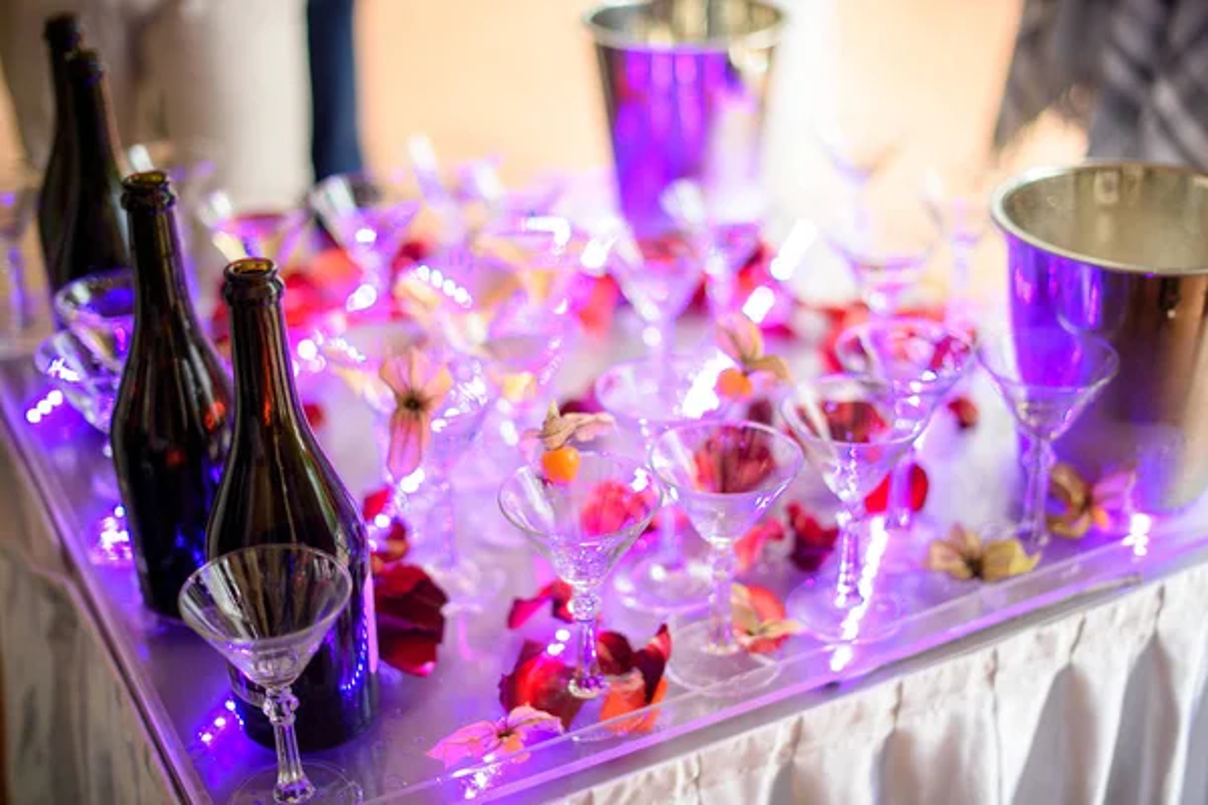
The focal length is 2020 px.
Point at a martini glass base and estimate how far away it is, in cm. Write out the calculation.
Pixel: (715, 665)
Opposite edges: (673, 645), (770, 681)
Size in the image = √((770 − 673)² + (681 − 645)²) = 103 px
Real size ≈ 6.3 cm
Distance from the camera = focal length × real size / size in the image = 2020 × 6.3 / 103 = 123.6 cm
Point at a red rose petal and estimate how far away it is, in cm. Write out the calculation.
Pixel: (409, 618)
Opposite edges: (401, 564), (415, 675)
Size in the image = √((415 − 401)² + (675 − 564)²) = 112 px
Real size ≈ 6.9 cm
Distance from the camera = focal length × real size / size in the image = 2020 × 6.9 / 112 = 124.4 cm
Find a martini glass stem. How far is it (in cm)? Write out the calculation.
Pixel: (1037, 490)
Opposite edges: (1035, 546), (1039, 437)
Size in the image = √((1039 − 1035)² + (546 − 437)²) = 109 px
Real size ≈ 7.2 cm
Distance from the camera = focal length × real size / size in the image = 2020 × 7.2 / 109 = 133.4 cm
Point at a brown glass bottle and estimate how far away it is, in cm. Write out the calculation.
Pixel: (292, 512)
Opposite edges: (240, 262), (337, 741)
Size in the image = √((337 − 240)² + (741 − 262)²) = 489 px
Real size ≈ 28.1 cm
Distance from the camera = focal length × real size / size in the image = 2020 × 28.1 / 489 = 116.1 cm
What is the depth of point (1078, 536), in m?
1.34
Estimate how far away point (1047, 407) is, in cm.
130.4
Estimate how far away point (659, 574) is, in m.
1.33
